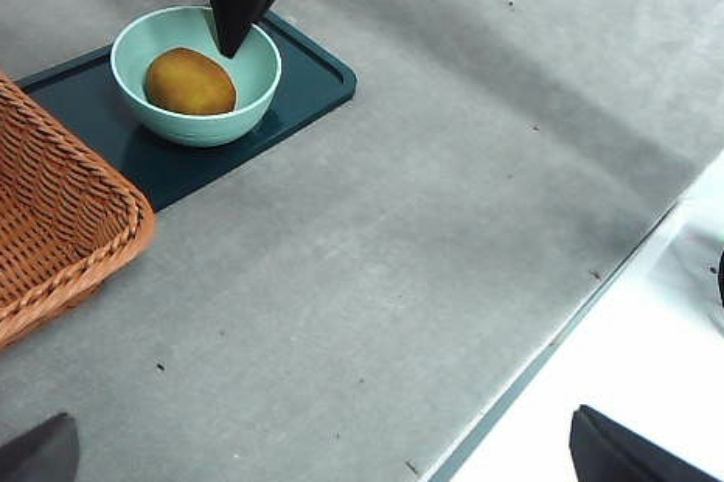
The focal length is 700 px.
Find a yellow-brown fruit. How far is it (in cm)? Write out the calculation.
Pixel: (188, 81)
Opposite edges: (145, 80), (232, 80)
Size in the image = 232 − 145 = 87 px
True size ≈ 6.3 cm
Depth = focal length × true size / size in the image = 700 × 6.3 / 87 = 50.7 cm
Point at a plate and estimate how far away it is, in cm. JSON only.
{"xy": [308, 78], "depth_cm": 60.7}
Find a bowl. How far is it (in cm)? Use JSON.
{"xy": [137, 41], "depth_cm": 52.6}
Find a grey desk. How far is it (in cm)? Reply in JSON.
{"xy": [440, 229], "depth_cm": 52.5}
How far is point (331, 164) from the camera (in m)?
0.552
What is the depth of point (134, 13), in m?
0.632
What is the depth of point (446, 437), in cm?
42.0
